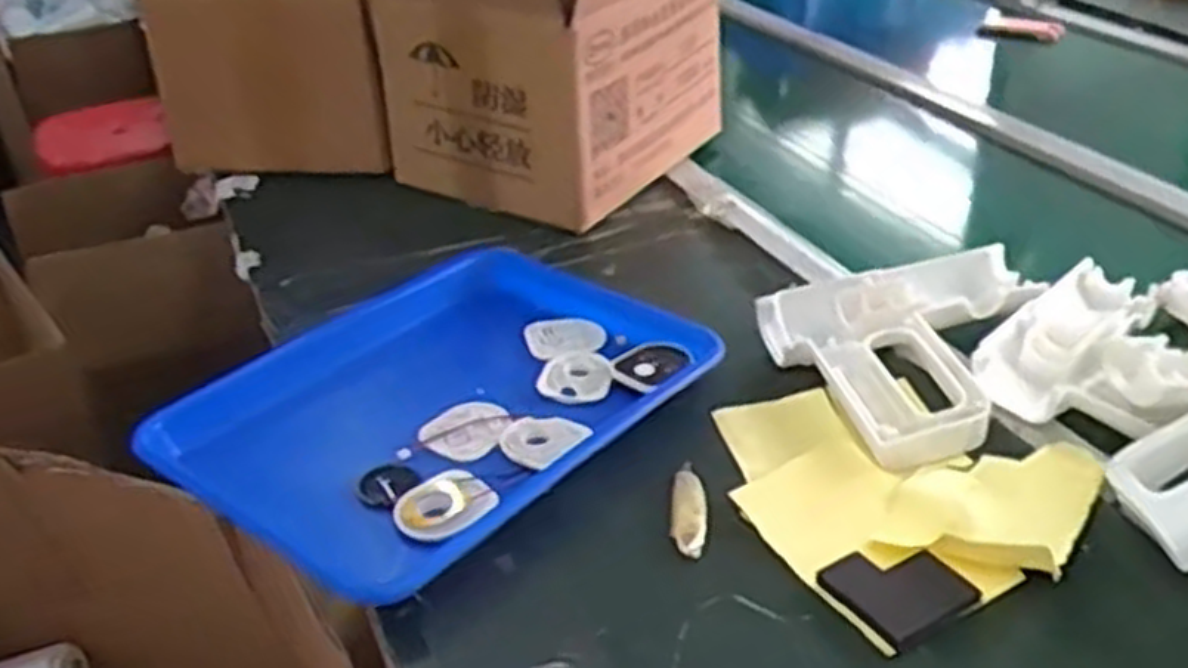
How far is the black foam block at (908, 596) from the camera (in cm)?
56.5
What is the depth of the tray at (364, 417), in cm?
72.9
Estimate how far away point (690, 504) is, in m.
0.629
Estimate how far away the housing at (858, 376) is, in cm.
73.8
